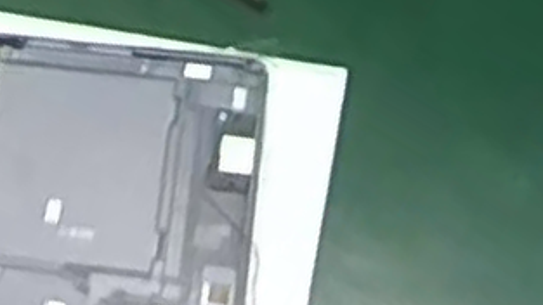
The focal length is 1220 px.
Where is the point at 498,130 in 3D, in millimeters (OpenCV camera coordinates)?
(103, -10, 565)

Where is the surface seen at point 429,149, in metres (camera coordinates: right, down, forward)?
(0.071, -0.001, 0.560)

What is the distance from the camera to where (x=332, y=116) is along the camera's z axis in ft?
1.844

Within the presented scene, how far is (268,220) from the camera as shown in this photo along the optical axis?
54.5 centimetres

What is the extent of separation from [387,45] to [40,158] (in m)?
0.169

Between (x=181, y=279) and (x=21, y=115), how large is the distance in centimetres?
10.6

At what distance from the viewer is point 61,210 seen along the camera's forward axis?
1.778 ft

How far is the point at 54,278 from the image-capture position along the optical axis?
1.746ft

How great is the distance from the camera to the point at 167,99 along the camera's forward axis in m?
0.558

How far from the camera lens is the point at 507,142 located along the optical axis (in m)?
0.564

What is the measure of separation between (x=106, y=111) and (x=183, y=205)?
56 mm

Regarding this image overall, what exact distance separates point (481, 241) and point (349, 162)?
6.8cm

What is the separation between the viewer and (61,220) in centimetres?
54.1

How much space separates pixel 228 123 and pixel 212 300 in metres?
0.081

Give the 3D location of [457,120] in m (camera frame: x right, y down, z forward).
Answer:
(0.084, -0.015, 0.564)

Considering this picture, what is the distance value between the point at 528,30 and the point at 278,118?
0.399 feet

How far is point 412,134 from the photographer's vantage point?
0.562 m

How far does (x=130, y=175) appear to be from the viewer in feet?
1.799
